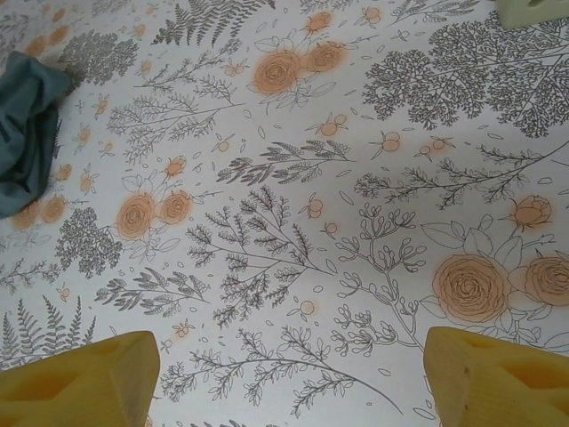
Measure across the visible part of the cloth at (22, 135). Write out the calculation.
Actual size ≈ 16.0 cm
Edges: (3, 217), (39, 63)
Size in the image = √((39 - 3)² + (217 - 63)²) = 158 px
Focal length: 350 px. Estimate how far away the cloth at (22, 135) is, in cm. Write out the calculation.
Distance = focal length · actual size / size in the image = 350 · 16.0 / 158 = 35.4 cm
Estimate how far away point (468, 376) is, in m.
0.073
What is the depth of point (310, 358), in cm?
21.4
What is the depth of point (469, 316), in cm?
19.2
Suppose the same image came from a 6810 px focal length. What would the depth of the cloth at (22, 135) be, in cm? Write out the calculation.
Distance = focal length · actual size / size in the image = 6810 · 16.0 / 158 = 689.6 cm
